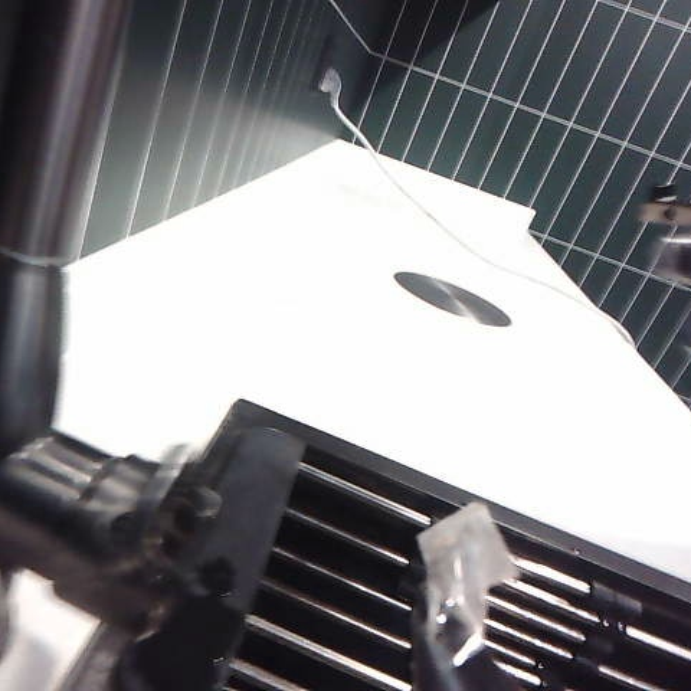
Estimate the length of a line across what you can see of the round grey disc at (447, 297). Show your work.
Physical span ≈ 16.4 cm
Endpoints: (394, 275), (510, 323)
Span in the image = √((510 − 394)² + (323 − 275)²) = 126 px
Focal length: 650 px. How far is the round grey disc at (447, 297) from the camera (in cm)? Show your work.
Distance from the camera = focal length × physical span ÷ span in the image = 650 × 16.4 ÷ 126 = 84.6 cm
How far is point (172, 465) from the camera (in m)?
0.191
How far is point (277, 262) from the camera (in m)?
0.764
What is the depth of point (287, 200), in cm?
108.3
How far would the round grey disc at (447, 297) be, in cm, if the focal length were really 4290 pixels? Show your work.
Distance from the camera = focal length × physical span ÷ span in the image = 4290 × 16.4 ÷ 126 = 558.4 cm
